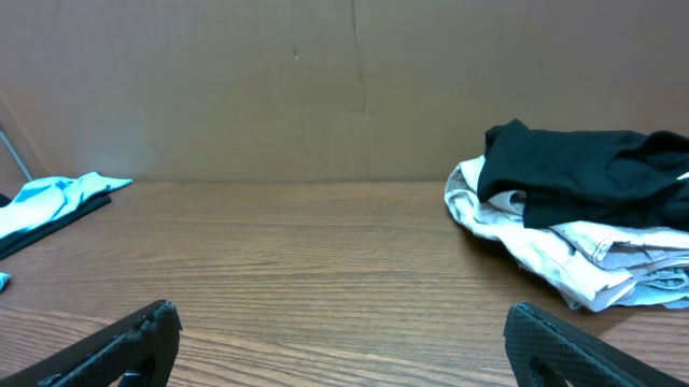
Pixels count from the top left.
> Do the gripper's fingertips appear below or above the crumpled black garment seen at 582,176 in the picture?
below
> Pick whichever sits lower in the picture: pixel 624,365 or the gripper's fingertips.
pixel 624,365
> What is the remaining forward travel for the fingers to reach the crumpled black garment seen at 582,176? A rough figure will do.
roughly 10 inches
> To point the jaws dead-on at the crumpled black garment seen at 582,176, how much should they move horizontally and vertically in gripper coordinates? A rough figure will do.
9 inches to the right and 2 inches down
